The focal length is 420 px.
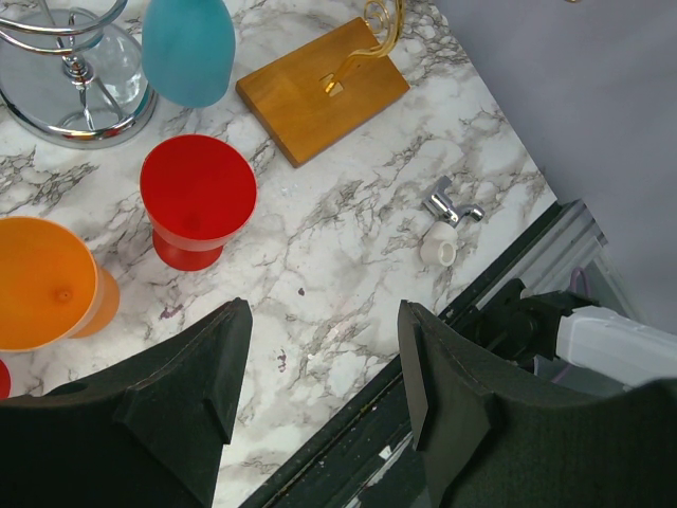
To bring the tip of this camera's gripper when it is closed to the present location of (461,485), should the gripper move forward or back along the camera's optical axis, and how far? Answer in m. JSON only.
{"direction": "back", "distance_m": 0.071}

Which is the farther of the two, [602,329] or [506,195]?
[506,195]

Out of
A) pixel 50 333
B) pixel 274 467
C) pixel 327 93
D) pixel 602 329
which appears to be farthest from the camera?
pixel 327 93

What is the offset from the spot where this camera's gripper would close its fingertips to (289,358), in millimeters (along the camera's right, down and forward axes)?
(-54, 96, 331)

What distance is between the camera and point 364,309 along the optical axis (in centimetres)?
52.5

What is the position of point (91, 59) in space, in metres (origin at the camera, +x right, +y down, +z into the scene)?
(-0.262, -0.208, 0.429)

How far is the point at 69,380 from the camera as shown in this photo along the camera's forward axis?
0.395 metres

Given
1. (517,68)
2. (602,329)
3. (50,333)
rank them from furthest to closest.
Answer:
(517,68)
(602,329)
(50,333)

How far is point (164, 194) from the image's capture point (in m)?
0.304

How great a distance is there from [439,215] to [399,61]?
0.778 feet

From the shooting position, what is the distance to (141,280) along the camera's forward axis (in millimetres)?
432

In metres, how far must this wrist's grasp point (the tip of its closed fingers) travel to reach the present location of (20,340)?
0.236

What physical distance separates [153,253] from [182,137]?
0.178 meters

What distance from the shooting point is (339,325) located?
50.9 cm

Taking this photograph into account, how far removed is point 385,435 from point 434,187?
0.340m

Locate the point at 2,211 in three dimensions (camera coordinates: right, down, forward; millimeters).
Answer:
(-327, -46, 395)

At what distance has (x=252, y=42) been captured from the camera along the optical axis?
52.2 centimetres

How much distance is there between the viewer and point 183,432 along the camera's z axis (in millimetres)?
88

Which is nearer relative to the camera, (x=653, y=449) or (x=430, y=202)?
(x=653, y=449)

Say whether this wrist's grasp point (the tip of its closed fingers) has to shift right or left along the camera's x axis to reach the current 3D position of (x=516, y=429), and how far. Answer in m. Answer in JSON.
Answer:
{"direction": "right", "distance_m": 0.030}

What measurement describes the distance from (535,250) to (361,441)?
401 mm

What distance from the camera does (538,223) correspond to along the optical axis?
669 mm

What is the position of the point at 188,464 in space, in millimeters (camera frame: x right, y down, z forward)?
(-34, 45, 91)

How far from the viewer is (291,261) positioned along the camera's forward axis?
1.636ft

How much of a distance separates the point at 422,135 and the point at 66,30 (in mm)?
451

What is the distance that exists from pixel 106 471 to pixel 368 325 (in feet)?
1.547

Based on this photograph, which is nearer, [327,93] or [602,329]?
[602,329]
